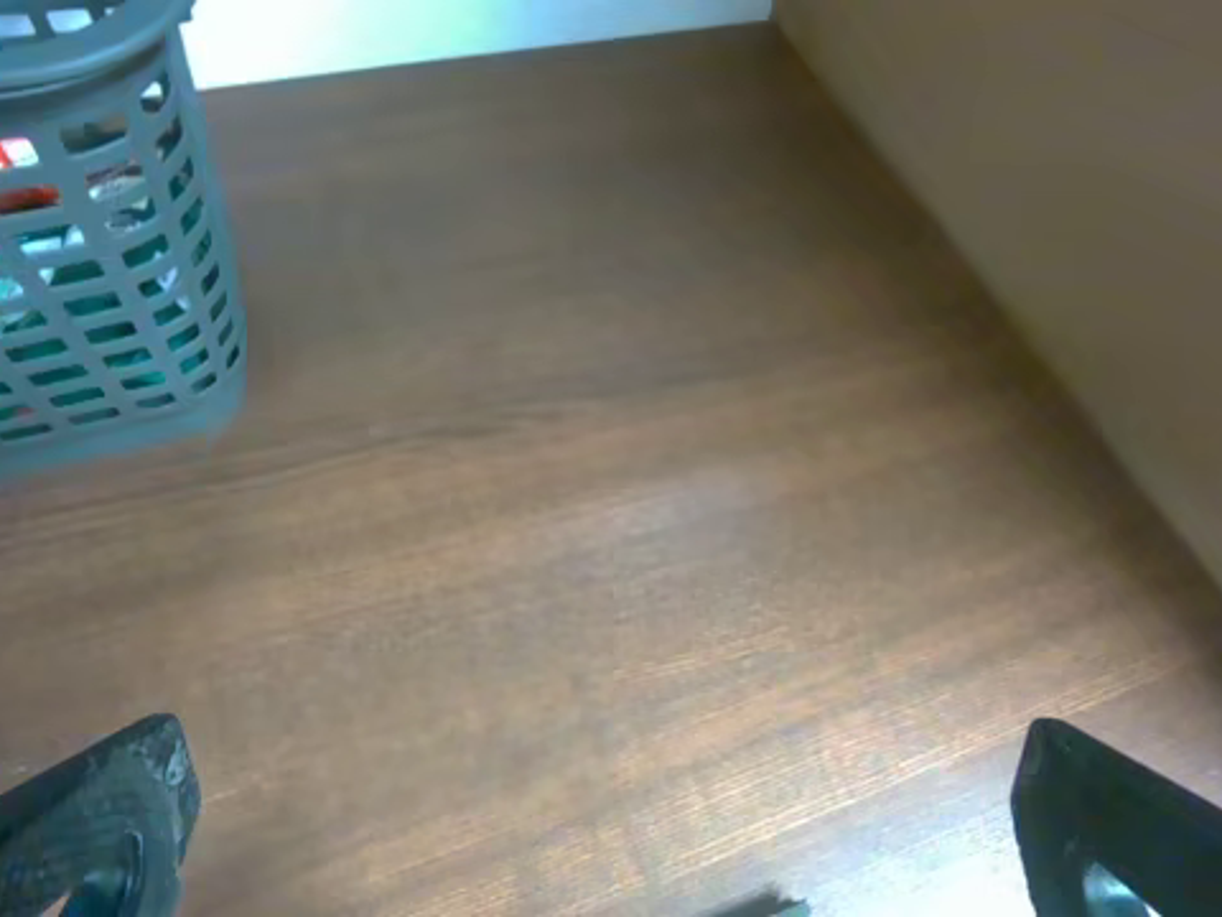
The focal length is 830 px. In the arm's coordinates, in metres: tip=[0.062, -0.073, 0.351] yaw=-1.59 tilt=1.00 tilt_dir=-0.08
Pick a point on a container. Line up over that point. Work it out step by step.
Container: at (6, 360)
Going straight down, the gripper lands: below the picture
Offset right in the picture ≈ -0.280 m
Offset up in the picture ≈ 0.234 m
Picture right, in the arm's axes = (cos(yaw), sin(yaw)) = (cos(-1.59), sin(-1.59)) = (-0.019, -1.000)
Picture up, in the arm's axes = (-sin(yaw), cos(yaw)) = (1.000, -0.019)
Move = offset right × picture right + offset up × picture up = -0.280 × (-0.019, -1.000) + 0.234 × (1.000, -0.019) = (0.239, 0.276) m
Target = tip + move = (0.062, -0.073) + (0.239, 0.276) = (0.301, 0.203) m
Distance to move = √(0.239² + 0.276²) = 0.365 m
Lined up already (within 0.02 m)? 0.365 ≥ 0.02, so no
